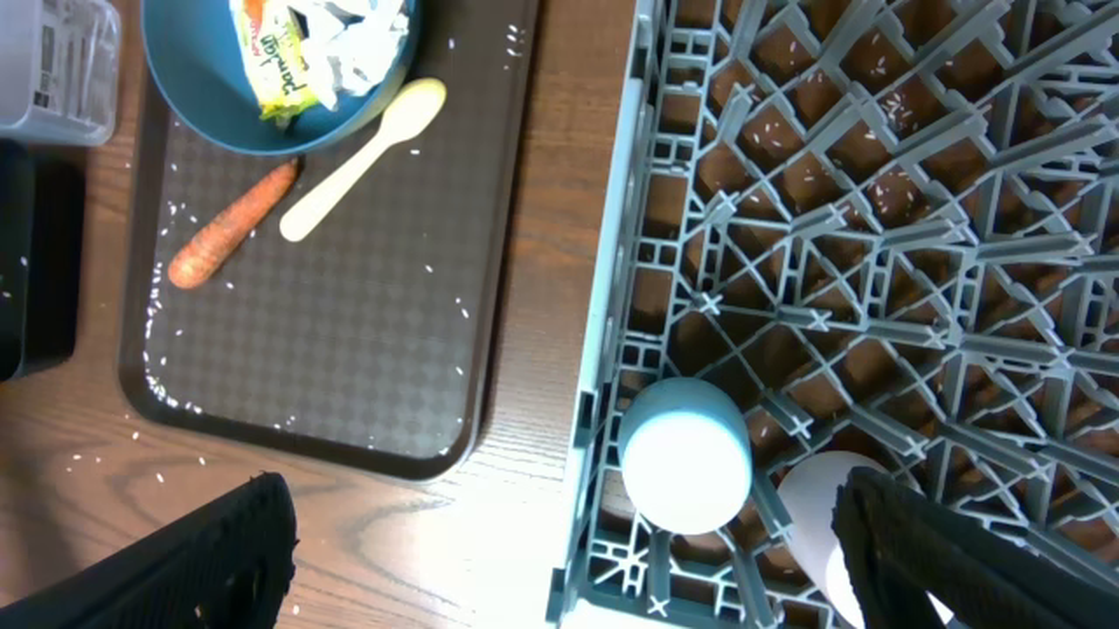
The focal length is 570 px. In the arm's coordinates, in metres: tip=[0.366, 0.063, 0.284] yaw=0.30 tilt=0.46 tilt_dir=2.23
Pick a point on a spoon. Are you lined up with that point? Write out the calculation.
Spoon: pixel (417, 103)
Spot straight below the gripper: (630, 367)
Gap right in the picture ≈ -0.148 m
Gap up in the picture ≈ 0.181 m
Picture right, in the arm's axes = (cos(yaw), sin(yaw)) = (cos(0.30), sin(0.30)) = (0.955, 0.296)
Picture up, in the arm's axes = (-sin(yaw), cos(yaw)) = (-0.296, 0.955)
Move = gap right × picture right + gap up × picture up = -0.148 × (0.955, 0.296) + 0.181 × (-0.296, 0.955) = (-0.195, 0.129) m
Target = tip + move = (0.366, 0.063) + (-0.195, 0.129) = (0.171, 0.192) m
Distance to move = √((-0.195)² + 0.129²) = 0.234 m
Lined up (within 0.02 m)? 0.234 ≥ 0.02, so no
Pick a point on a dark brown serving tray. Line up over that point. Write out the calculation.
Dark brown serving tray: pixel (317, 357)
Spot straight below the gripper: (630, 367)
Gap right in the picture ≈ -0.232 m
Gap up in the picture ≈ 0.001 m
Picture right, in the arm's axes = (cos(yaw), sin(yaw)) = (cos(0.30), sin(0.30)) = (0.955, 0.296)
Picture up, in the arm's axes = (-sin(yaw), cos(yaw)) = (-0.296, 0.955)
Move = gap right × picture right + gap up × picture up = -0.232 × (0.955, 0.296) + 0.001 × (-0.296, 0.955) = (-0.222, -0.068) m
Target = tip + move = (0.366, 0.063) + (-0.222, -0.068) = (0.144, -0.005) m
Distance to move = √((-0.222)² + (-0.068)²) = 0.232 m
Lined up before moving (within 0.02 m)? 0.232 ≥ 0.02, so no
